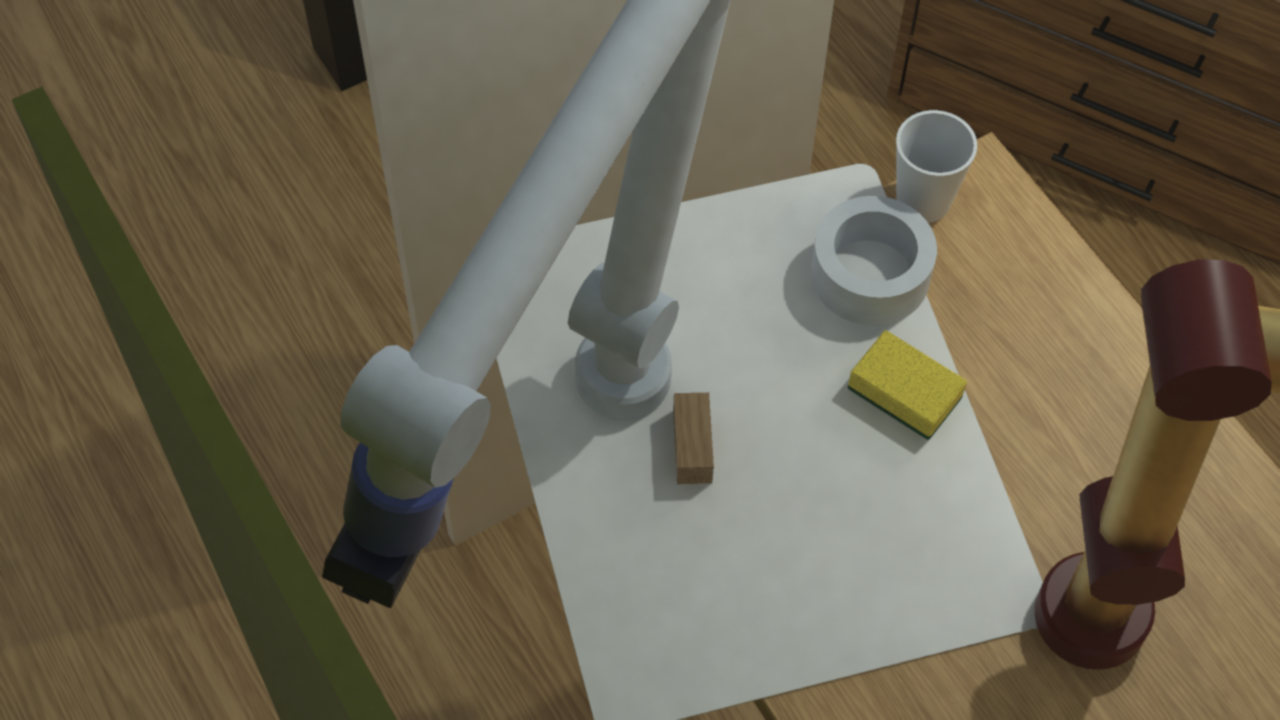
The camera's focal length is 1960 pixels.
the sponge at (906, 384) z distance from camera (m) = 1.72
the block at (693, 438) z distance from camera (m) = 1.69
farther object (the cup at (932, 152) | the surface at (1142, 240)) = surface at (1142, 240)
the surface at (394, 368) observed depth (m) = 1.23
